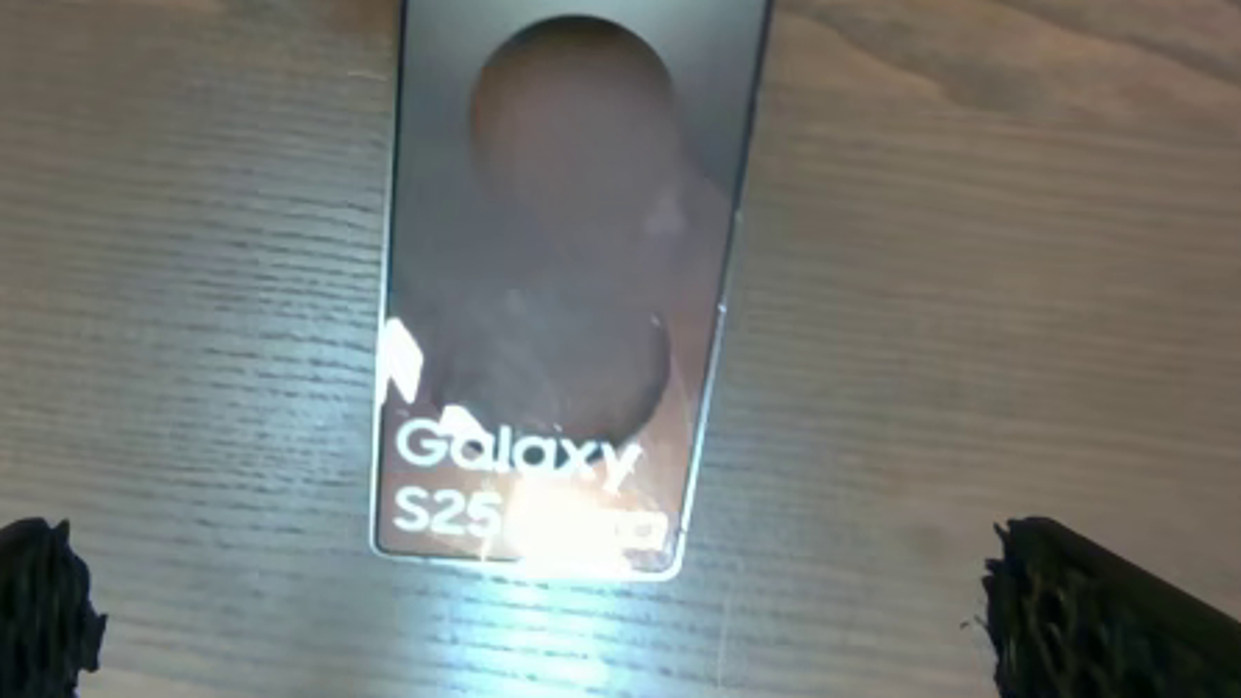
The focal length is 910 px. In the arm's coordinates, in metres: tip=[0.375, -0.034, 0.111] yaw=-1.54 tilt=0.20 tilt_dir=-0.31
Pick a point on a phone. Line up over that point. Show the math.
Phone: at (577, 212)
Where the gripper would land: (495, 271)
Gap right in the image ≈ 0.018 m
Gap up in the image ≈ 0.013 m
Image right, in the arm's axes = (cos(yaw), sin(yaw)) = (cos(-1.54), sin(-1.54)) = (0.031, -1.000)
Image up, in the arm's axes = (-sin(yaw), cos(yaw)) = (1.000, 0.031)
Move = gap right * image right + gap up * image up = 0.018 * (0.031, -1.000) + 0.013 * (1.000, 0.031) = (0.014, -0.018) m
New position = tip + move = (0.375, -0.034) + (0.014, -0.018) = (0.389, -0.052) m
Length of the move = sqrt(0.014^2 + (-0.018)^2) = 0.023 m
Lined up already (within 0.02 m)? 0.023 >= 0.02, so no
